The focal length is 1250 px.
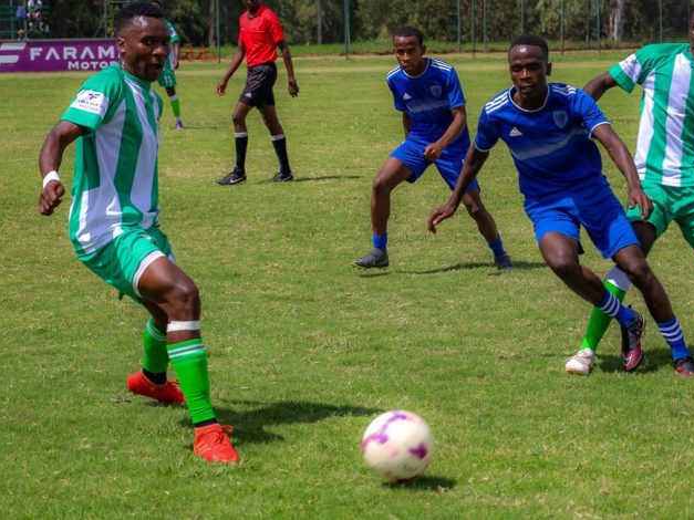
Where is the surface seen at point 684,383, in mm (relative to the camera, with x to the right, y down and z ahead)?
(1883, 689, 6933)

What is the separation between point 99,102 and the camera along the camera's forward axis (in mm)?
5925

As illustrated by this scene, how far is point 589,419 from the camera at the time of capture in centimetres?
627

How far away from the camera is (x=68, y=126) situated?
5.83 meters

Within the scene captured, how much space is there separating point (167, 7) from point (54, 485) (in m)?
54.0

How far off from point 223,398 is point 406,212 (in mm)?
6897

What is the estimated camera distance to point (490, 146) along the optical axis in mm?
7427

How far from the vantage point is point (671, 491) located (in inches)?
205

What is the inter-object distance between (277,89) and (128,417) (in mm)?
23958

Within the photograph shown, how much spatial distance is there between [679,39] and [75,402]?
143 feet

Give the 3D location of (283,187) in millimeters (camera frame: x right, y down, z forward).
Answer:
(-767, -882, 15234)

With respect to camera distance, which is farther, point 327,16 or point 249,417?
point 327,16

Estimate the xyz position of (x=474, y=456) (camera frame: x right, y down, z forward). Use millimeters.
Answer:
(582, 898, 5702)

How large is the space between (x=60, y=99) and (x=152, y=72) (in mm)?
22441

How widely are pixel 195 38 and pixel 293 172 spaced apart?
45656mm

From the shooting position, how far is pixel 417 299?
9482 millimetres

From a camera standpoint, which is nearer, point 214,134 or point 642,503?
point 642,503

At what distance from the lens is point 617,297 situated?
24.4 ft

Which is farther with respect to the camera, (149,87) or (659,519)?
(149,87)

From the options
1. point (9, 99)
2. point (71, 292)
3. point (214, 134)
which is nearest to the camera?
point (71, 292)

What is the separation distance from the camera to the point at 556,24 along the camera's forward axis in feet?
165

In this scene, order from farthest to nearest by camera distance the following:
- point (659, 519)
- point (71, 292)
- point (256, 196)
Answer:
point (256, 196), point (71, 292), point (659, 519)

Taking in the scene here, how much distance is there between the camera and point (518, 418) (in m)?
6.32
